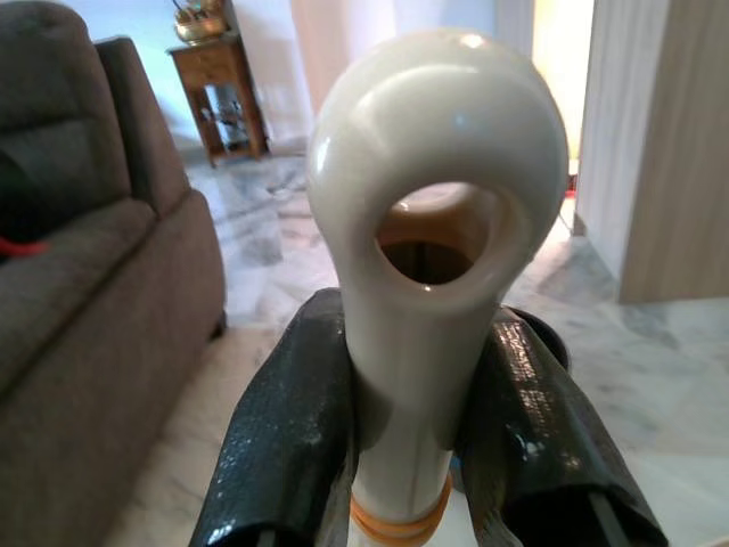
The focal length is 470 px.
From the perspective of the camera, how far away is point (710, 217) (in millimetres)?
1059

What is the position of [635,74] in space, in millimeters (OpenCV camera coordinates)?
(586, -430, 1024)

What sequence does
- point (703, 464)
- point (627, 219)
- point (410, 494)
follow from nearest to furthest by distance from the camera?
point (410, 494), point (703, 464), point (627, 219)

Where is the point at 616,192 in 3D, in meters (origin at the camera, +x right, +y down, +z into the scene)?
(0.622, -0.195, 1.168)

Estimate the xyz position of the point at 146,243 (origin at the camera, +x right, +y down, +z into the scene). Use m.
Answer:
(-0.455, -0.053, 0.943)

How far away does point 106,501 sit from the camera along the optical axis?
0.83m

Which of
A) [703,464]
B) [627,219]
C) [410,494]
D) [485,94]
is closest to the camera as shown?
[485,94]

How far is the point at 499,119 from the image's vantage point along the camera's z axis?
0.224 ft

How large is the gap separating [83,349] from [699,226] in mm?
1317

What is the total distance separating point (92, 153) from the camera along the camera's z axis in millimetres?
883

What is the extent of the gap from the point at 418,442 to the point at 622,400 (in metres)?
1.05

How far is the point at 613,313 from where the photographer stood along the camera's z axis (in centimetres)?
119.5

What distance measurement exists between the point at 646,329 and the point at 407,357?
1264 millimetres

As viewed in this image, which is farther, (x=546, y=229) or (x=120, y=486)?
(x=120, y=486)

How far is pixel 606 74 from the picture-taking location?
3.856 feet

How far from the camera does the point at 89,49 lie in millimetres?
877

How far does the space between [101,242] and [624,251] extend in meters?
1.16

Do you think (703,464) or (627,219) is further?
(627,219)

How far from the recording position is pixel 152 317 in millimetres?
927

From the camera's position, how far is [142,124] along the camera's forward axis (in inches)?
38.79

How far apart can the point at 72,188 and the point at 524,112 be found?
3.316 ft

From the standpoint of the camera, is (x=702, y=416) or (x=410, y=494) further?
(x=702, y=416)

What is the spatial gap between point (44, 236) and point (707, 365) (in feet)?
4.45
